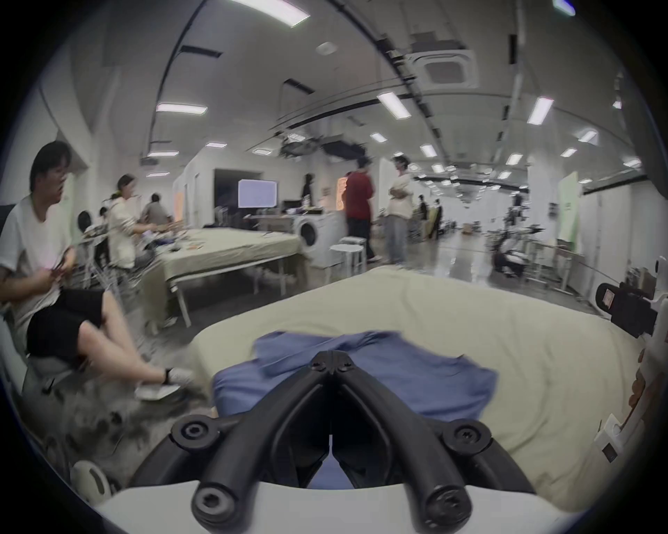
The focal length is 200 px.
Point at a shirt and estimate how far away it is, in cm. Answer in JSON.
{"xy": [358, 192], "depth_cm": 263.8}
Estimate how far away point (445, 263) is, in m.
3.616
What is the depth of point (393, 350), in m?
0.423
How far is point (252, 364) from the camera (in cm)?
34.6
